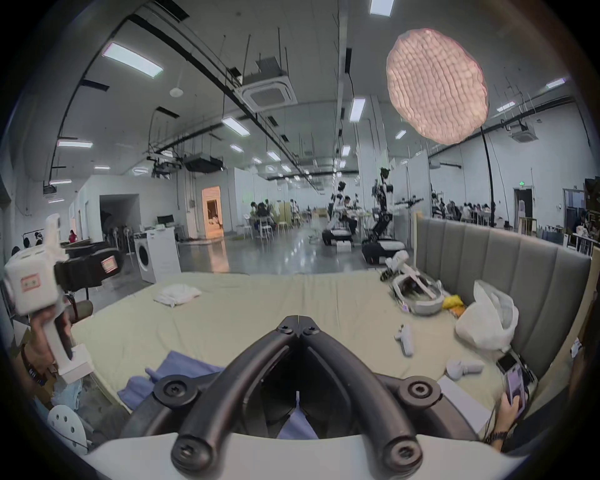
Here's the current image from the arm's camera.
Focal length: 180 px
(1) What's the z-distance of the spot at (209,186) from the camera?
a: 7.02 m b: 1.50 m c: 3.25 m
Solution: a
(2) Camera distance of the spot at (262,164)?
a: 4.58 m b: 7.59 m
Solution: b
(3) Seen from the camera, which is farther off, the spot at (452,261) or the spot at (281,86)?
a: the spot at (281,86) b: the spot at (452,261)
Solution: a
